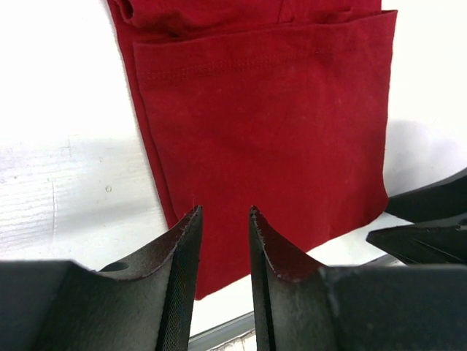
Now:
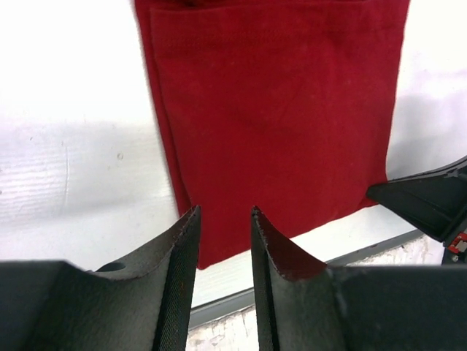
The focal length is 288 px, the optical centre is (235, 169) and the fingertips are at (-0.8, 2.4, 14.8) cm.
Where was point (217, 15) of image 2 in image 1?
[202, 45]
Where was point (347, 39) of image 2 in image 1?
[335, 60]
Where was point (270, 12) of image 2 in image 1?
[255, 39]
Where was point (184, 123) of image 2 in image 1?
[173, 152]
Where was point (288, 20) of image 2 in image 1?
[274, 45]
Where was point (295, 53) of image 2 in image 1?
[283, 77]
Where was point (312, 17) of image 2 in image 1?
[298, 41]
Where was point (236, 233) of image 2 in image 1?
[231, 261]
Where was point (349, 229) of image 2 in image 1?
[348, 248]
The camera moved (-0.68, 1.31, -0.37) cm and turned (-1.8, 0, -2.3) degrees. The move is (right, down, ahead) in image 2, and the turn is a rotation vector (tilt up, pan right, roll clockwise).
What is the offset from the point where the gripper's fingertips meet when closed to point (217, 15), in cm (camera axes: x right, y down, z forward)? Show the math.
In image 1: (202, 45)
Lens distortion: small
Corrected for the turn = (202, 45) rotated by (1.8, 0, 2.3) degrees = (207, 33)
Shift in y = 33 − 15 = 18 px
Pixels from centre = 33 − 169 = -136 px
Depth = (focal length × move down − pixels from centre × move ahead) / shift = (288 × 1.31 − (-136) × (-0.37)) / 18 = (377.28 − 50.32) / 18 = 326.96 / 18 = 18.2 cm
Right of the camera = (x − centre x) × depth / focal length = (217 − 235) × 18.2 / 288 = -1.1 cm
Down from the camera = (y − centre y) × depth / focal length = (15 − 169) × 18.2 / 288 = -9.7 cm
Offset = (right, down, depth) − fingertips = (-1.1, -9.7, 18.2) − (-0.8, 2.4, 14.8) = (-0.3, -12.1, 3.4) cm
Between the fingers? no
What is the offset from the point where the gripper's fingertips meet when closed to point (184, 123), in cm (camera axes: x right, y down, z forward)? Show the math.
In image 1: (173, 152)
Lens distortion: small
Corrected for the turn = (173, 152) rotated by (1.8, 0, 2.3) degrees = (174, 140)
Shift in y = 140 − 123 = 17 px
Pixels from centre = 140 − 169 = -29 px
Depth = (focal length × move down − pixels from centre × move ahead) / shift = (288 × 1.31 − (-29) × (-0.37)) / 17 = (377.28 − 10.73) / 17 = 366.55 / 17 = 21.6 cm
Right of the camera = (x − centre x) × depth / focal length = (184 − 235) × 21.6 / 288 = -3.8 cm
Down from the camera = (y − centre y) × depth / focal length = (123 − 169) × 21.6 / 288 = -3.5 cm
Offset = (right, down, depth) − fingertips = (-3.8, -3.5, 21.6) − (-0.8, 2.4, 14.8) = (-3.0, -5.9, 6.8) cm
Between the fingers? no
